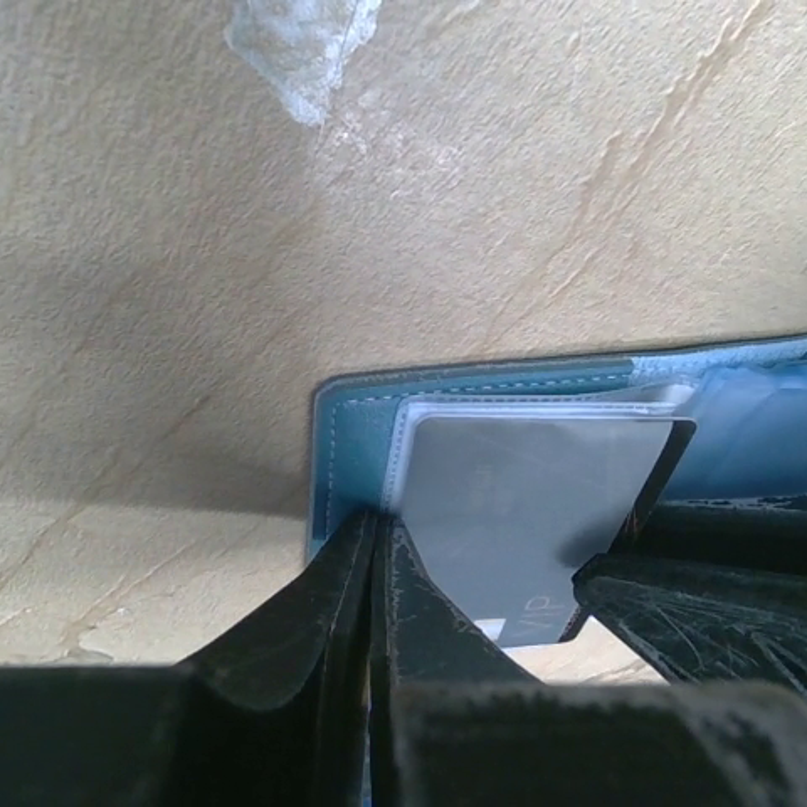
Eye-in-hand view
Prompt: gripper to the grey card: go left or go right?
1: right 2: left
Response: 1

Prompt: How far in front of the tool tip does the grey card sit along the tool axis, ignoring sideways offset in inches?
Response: 0.2 in.

